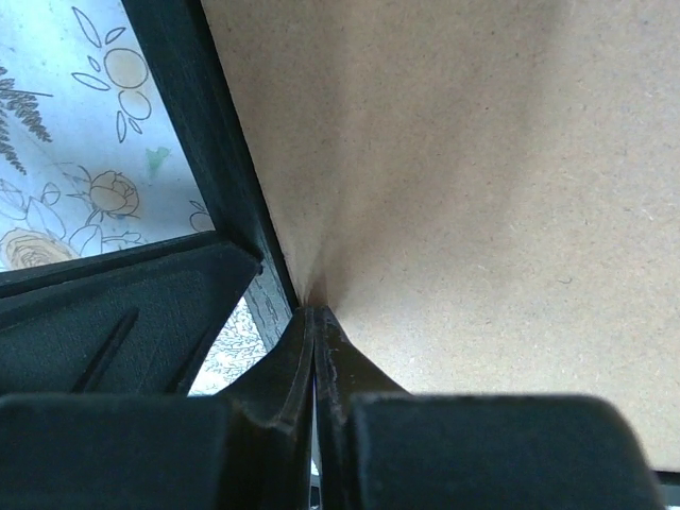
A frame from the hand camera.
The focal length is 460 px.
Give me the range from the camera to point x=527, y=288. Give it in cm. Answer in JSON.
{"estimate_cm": 13.6}
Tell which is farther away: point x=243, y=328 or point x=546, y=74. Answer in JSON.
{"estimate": "point x=243, y=328"}
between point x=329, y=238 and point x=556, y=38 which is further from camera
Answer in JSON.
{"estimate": "point x=329, y=238"}
